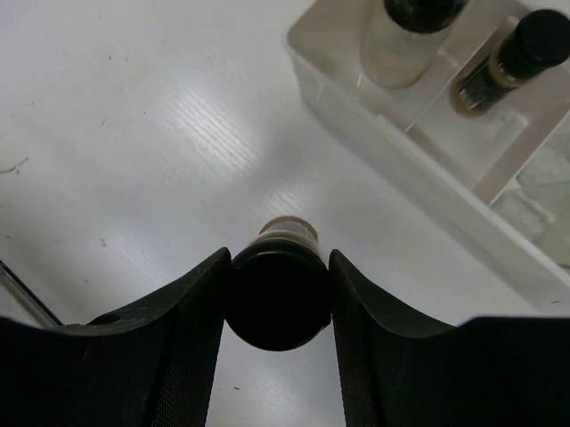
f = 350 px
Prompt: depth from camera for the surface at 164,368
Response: 7.4 cm

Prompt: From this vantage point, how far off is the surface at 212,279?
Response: 11.5 cm

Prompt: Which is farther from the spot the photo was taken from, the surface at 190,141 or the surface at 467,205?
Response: the surface at 190,141

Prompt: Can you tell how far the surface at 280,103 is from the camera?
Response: 34.5 cm

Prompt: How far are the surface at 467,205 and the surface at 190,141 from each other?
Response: 25.5 cm

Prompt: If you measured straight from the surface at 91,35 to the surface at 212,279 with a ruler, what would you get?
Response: 36.4 cm

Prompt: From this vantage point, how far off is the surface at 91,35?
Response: 35.6 cm

